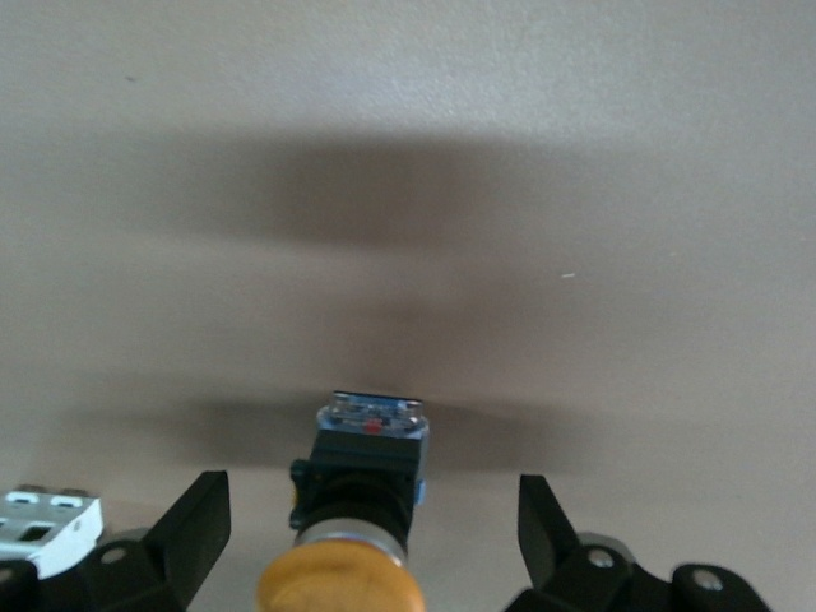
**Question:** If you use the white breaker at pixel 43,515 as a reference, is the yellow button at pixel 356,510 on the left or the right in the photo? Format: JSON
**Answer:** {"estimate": "right"}

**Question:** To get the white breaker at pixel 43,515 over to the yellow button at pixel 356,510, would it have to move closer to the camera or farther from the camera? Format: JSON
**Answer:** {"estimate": "closer"}

